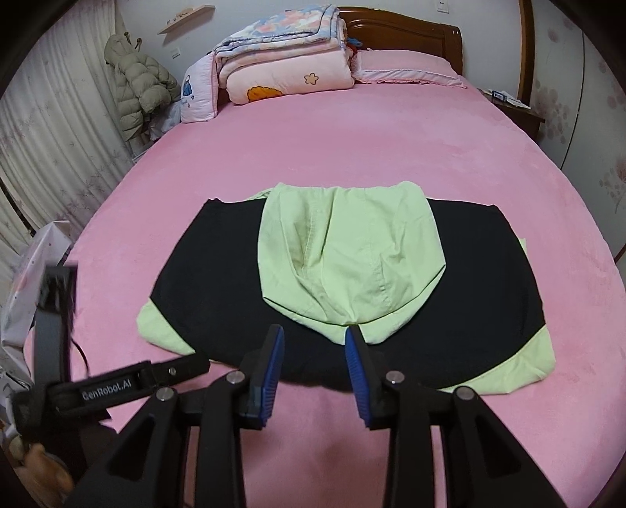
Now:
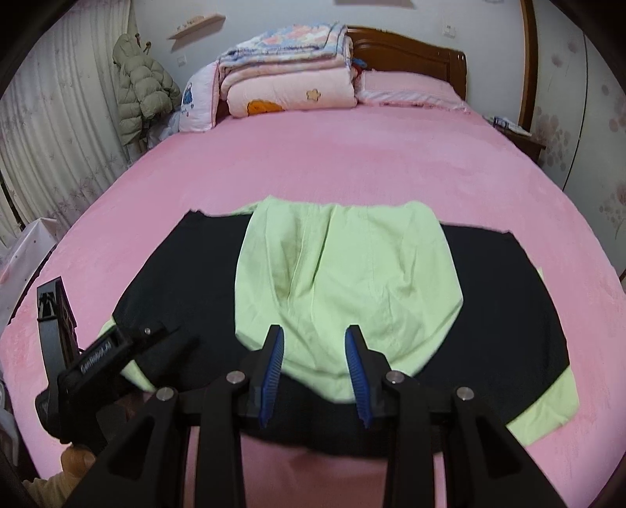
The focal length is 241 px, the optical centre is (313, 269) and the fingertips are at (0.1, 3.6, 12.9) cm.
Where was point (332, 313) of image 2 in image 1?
[338, 277]
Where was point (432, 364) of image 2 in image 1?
[418, 317]
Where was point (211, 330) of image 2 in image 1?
[241, 300]
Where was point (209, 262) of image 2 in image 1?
[232, 243]
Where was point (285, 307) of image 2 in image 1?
[300, 275]
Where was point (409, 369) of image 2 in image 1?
[398, 320]
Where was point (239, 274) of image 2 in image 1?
[261, 251]
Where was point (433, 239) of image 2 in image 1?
[421, 215]
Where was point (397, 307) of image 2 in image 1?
[389, 271]
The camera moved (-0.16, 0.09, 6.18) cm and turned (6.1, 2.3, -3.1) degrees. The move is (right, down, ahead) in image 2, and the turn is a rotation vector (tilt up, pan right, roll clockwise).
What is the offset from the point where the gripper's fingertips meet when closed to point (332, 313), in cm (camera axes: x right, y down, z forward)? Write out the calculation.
Same point in image 1: (338, 277)
Lens distortion: small
With the camera's turn undone = (338, 277) rotated by (-6.1, -2.3, 3.1) degrees = (327, 304)
Disparity in y = 304 - 313 = -9 px, too small to triangulate
Depth by eye ~ 22.7 cm
Right of the camera = (x - centre x) * depth / focal length = (332 - 313) * 22.7 / 241 = 1.8 cm
Down from the camera = (y - centre y) * depth / focal length = (313 - 269) * 22.7 / 241 = 4.1 cm
From the fingertips = (right, down, depth) - fingertips = (1.8, 4.1, 22.7) - (0.1, 3.6, 12.9) = (1.7, 0.5, 9.8) cm
Is that point where the fingertips would close? no
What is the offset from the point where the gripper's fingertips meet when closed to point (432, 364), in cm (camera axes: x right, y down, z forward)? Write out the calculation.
Same point in image 1: (418, 317)
Lens distortion: too large to triangulate
Depth by eye ~ 18.8 cm
Right of the camera ~ 10.8 cm
Down from the camera ~ 8.6 cm
From the fingertips = (right, down, depth) - fingertips = (10.8, 8.6, 18.8) - (0.1, 3.6, 12.9) = (10.7, 5.0, 5.9) cm
Is that point where the fingertips would close? no
